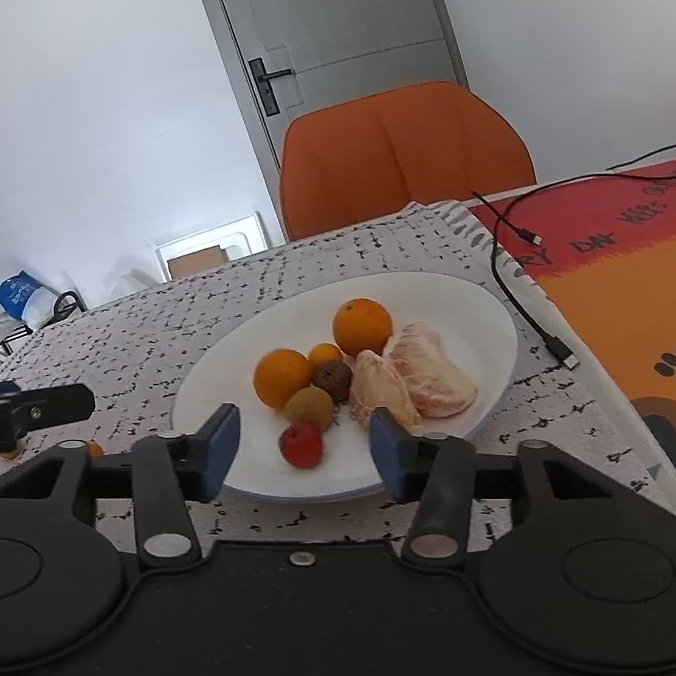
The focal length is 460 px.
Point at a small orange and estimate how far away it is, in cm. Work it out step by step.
Location: (362, 323)
Endpoints: (332, 329), (392, 324)
Apparent span = √((392 - 332)² + (329 - 324)²) = 60 px
Physical span ≈ 4.0 cm
Depth = focal length × physical span / apparent span = 460 × 4.0 / 60 = 30.7 cm
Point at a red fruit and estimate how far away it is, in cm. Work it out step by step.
Location: (301, 444)
Endpoints: (298, 421), (304, 468)
Apparent span = √((304 - 298)² + (468 - 421)²) = 47 px
Physical span ≈ 2.5 cm
Depth = focal length × physical span / apparent span = 460 × 2.5 / 47 = 24.5 cm
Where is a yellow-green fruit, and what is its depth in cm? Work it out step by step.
Location: (311, 405)
Endpoints: (289, 401), (333, 413)
Apparent span = √((333 - 289)² + (413 - 401)²) = 46 px
Physical span ≈ 2.6 cm
Depth = focal length × physical span / apparent span = 460 × 2.6 / 46 = 26.0 cm
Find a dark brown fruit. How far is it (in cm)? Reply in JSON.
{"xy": [331, 375], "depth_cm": 26.5}
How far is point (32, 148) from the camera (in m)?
1.655
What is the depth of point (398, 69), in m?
1.540
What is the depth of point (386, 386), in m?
0.221
